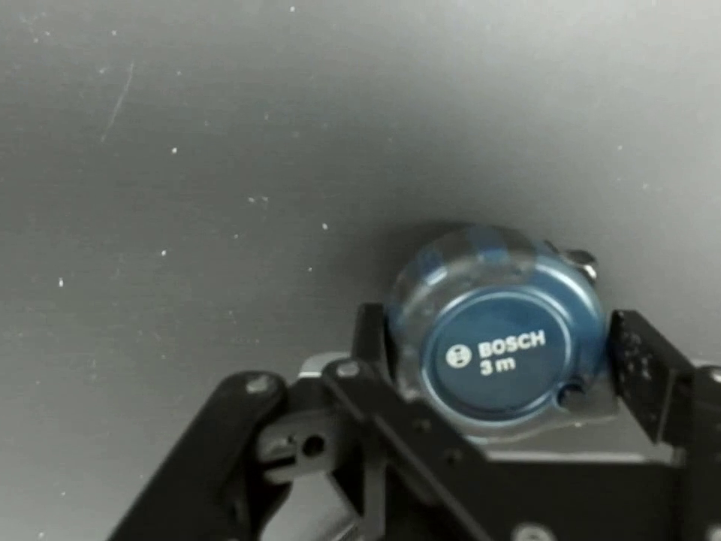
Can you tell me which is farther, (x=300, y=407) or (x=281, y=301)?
(x=281, y=301)

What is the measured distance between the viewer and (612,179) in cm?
16.5

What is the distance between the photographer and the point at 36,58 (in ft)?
0.531

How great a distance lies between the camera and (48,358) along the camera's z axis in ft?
0.615

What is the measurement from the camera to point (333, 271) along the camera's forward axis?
0.578 feet

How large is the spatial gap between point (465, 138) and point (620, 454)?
12.6 cm

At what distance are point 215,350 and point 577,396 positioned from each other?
4.47 inches

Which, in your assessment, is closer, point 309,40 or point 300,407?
point 300,407

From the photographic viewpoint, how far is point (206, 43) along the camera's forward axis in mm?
159

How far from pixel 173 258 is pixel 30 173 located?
0.047m

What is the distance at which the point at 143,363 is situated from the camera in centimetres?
18.7

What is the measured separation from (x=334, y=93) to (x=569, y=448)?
144 mm

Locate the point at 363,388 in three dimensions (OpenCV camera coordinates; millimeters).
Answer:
(1, 24, 114)

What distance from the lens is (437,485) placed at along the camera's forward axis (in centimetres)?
8.0

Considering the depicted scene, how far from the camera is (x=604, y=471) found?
91 mm

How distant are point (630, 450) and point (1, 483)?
222 millimetres

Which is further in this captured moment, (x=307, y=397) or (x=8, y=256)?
(x=8, y=256)

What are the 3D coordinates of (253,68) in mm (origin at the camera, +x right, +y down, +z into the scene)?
(-30, -58, 160)

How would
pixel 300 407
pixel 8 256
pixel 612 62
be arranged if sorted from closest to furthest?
pixel 300 407
pixel 612 62
pixel 8 256

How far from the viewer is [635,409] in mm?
142

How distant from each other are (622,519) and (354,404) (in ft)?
0.162

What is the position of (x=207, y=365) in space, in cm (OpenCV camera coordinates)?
(-5.0, 3.2, 18.7)

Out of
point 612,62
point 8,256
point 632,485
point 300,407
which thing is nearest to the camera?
point 632,485
